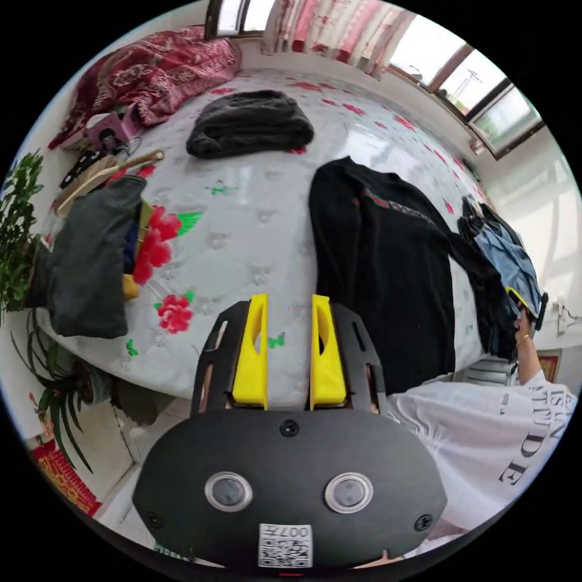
the surface at <371, 327> depth (from camera)	52.4 centimetres
farther from camera (the surface at <349, 182> vs the surface at <201, 271>)	the surface at <349, 182>
3D distance between the surface at <224, 168> and the surface at <230, 295>	54.4 centimetres
distance from camera to the surface at <405, 200>	67.3 centimetres
